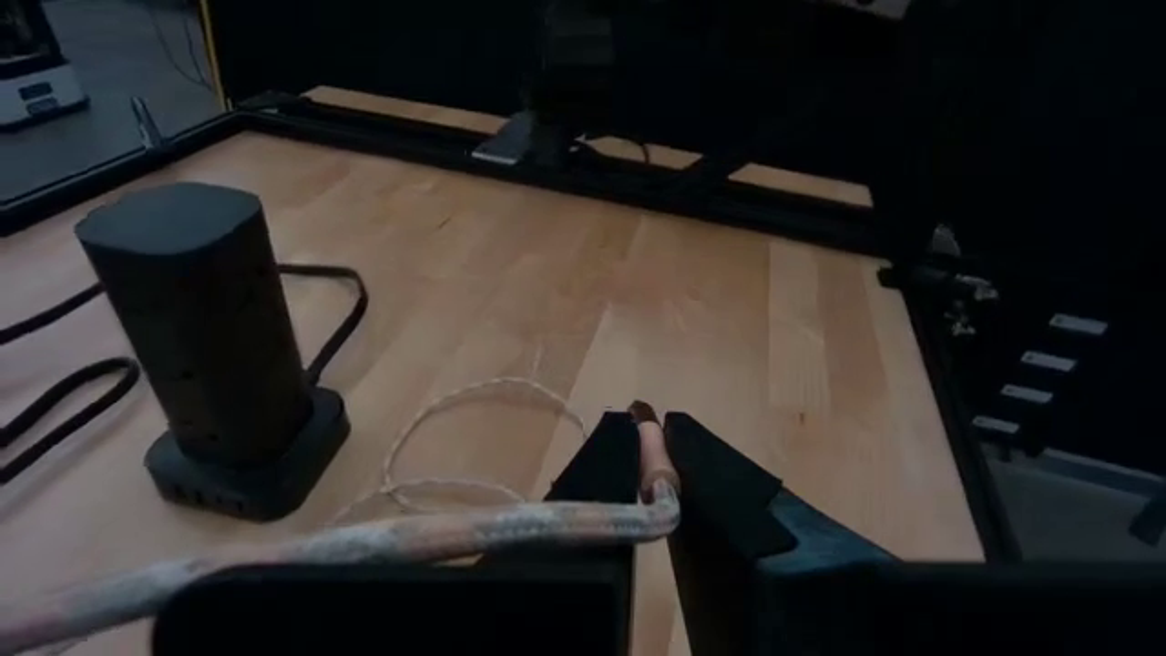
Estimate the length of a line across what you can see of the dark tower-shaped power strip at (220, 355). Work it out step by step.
Actual size ≈ 16.4 cm
Opposite edges: (169, 184), (269, 519)
Apparent size = √((269 − 169)² + (519 − 184)²) = 350 px
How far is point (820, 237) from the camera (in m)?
0.598
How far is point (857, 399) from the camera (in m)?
0.420
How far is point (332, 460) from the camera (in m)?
0.338
